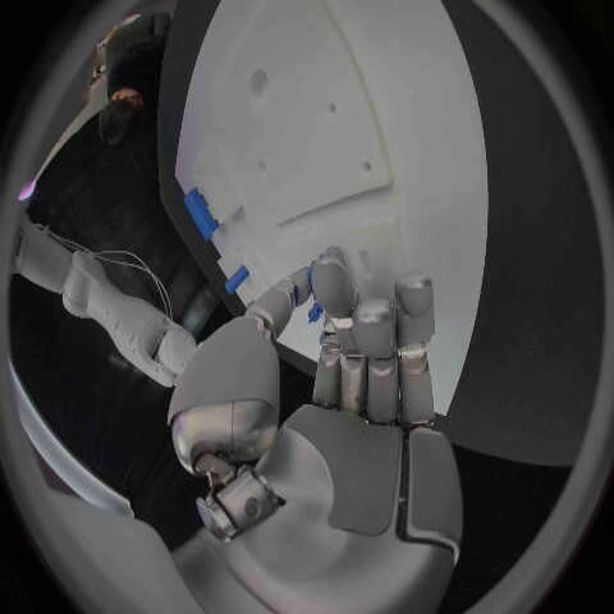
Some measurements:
Q1. More than 1 in between the camera and pixel (x=375, y=157)? Answer yes or no.
A1. Yes.

Q2. Give the depth of pixel (x=175, y=241) relative to the camera. (in inches)
A2. 27.0

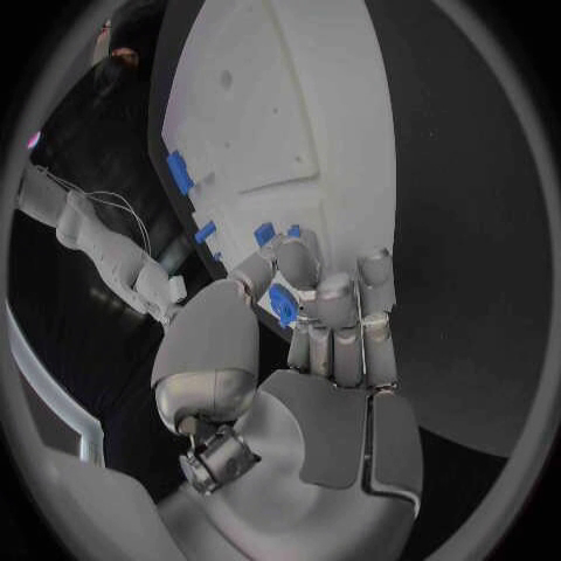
Q3. More than 3.2 in between the camera and pixel (x=348, y=261)? Answer yes or no.
A3. Yes.

Q4. Give the depth of pixel (x=404, y=362) relative to the camera. (in inches)
A4. 5.6

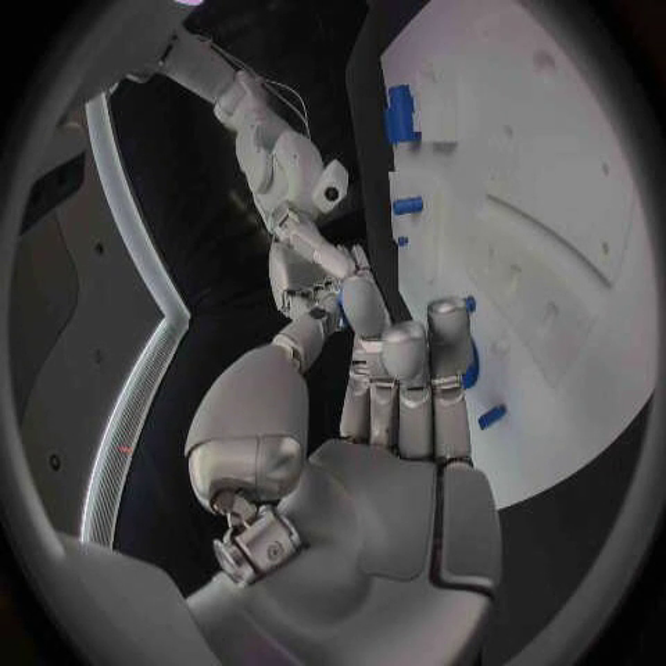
Q5. More than 86 in between the camera and pixel (x=222, y=317)? Answer yes or no.
A5. No.

Q6. Give the depth of pixel (x=419, y=185) relative to the camera. (in inches)
A6. 7.8

